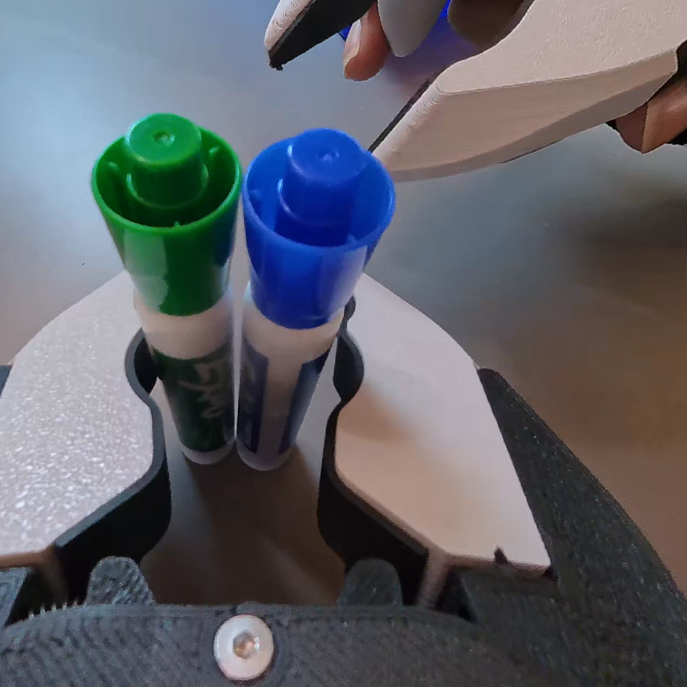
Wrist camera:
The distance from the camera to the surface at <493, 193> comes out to 22.8 centimetres.
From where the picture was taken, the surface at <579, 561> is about 7.1 centimetres away.
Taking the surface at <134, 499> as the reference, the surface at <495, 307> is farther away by 13.5 centimetres.
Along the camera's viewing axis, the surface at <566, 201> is 23.3 centimetres out.
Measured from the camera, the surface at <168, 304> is 6.9 centimetres away.
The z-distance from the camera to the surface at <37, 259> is 17.2 centimetres.
